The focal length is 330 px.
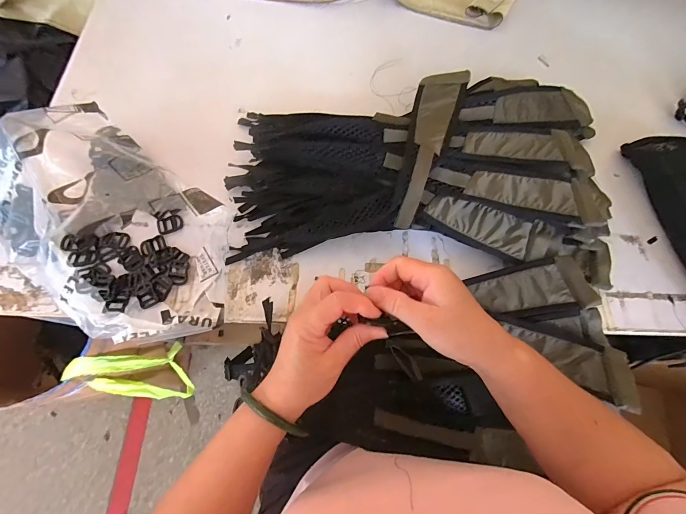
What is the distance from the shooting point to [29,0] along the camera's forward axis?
84.5 cm

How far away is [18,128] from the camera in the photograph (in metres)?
0.459

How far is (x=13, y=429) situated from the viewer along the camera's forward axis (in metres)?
1.082

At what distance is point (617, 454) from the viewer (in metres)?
0.272

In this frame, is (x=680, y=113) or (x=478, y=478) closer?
(x=478, y=478)

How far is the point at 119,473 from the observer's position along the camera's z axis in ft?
3.441

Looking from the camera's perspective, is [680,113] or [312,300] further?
[680,113]

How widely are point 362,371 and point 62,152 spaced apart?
53.4 cm

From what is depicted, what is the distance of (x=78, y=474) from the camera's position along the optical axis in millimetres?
991

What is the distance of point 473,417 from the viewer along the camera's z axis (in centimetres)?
42.2

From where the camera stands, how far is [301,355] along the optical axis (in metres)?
0.285

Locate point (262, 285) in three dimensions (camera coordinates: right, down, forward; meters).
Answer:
(-0.118, 0.041, 0.494)

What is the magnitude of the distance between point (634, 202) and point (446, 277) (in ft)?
1.564

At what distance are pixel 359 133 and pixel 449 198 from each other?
6.43 inches

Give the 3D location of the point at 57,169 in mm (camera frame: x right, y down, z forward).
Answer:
(-416, -128, 496)

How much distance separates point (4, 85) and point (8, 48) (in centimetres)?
16.3

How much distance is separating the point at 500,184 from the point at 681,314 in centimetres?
32.8

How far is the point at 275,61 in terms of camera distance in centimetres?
61.3

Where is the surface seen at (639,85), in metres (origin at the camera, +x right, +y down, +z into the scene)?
(0.561, -0.325, 0.611)

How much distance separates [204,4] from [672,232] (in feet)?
3.125

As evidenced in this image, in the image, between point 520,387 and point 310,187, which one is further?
point 310,187

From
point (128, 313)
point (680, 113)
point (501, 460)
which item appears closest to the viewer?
point (501, 460)

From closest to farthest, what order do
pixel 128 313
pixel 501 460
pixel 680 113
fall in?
pixel 501 460 < pixel 128 313 < pixel 680 113
